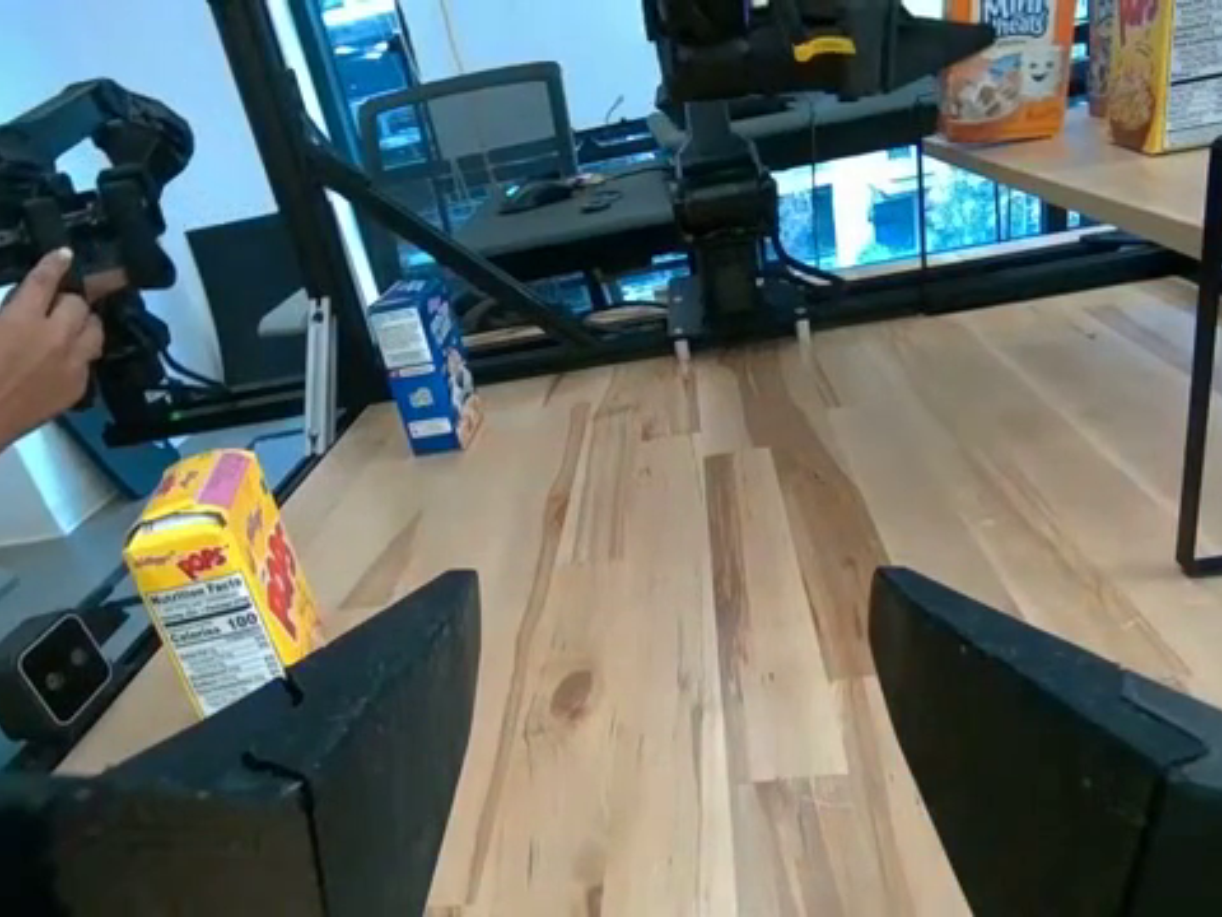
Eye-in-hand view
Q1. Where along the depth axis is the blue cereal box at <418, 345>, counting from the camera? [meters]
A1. 0.608

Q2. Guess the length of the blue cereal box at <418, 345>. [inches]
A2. 5.2

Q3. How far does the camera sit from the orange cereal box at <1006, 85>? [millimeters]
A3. 541

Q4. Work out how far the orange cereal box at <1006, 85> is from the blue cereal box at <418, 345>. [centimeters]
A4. 43.9

